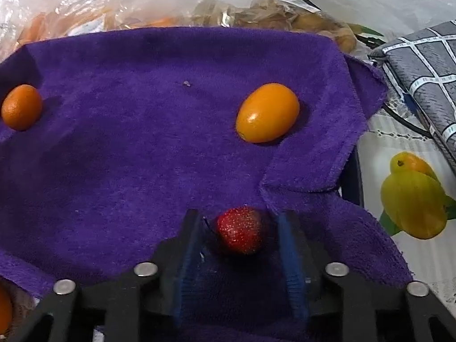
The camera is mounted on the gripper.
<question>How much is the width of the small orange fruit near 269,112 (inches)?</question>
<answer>1.6</answer>
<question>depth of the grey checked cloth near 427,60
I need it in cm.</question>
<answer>17.2</answer>
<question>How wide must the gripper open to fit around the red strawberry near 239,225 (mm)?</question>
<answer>19</answer>
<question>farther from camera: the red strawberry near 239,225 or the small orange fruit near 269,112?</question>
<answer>small orange fruit</answer>
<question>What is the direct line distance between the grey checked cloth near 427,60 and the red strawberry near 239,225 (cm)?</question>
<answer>18.8</answer>
